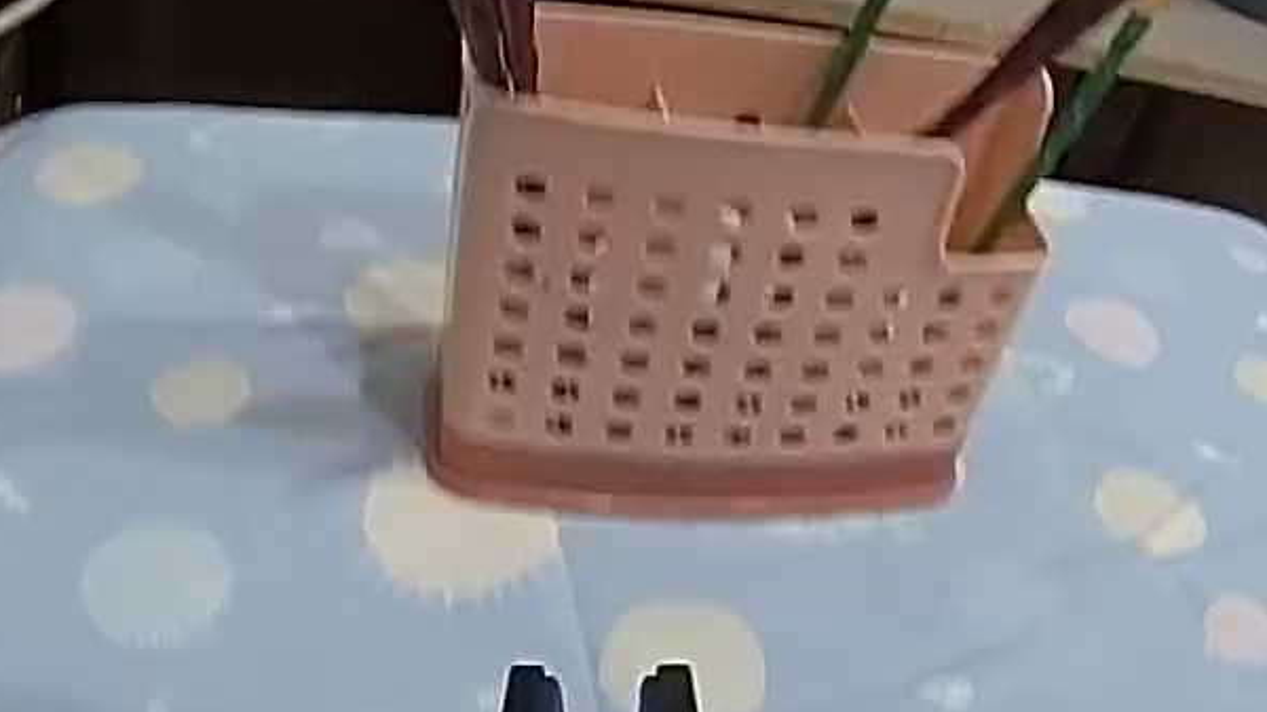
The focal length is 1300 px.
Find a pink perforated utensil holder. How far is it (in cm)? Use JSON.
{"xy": [706, 303], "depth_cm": 37.5}
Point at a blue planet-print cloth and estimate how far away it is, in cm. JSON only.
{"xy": [131, 609], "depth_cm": 35.9}
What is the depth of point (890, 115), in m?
0.41
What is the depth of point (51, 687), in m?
0.33
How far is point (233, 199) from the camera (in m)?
0.52
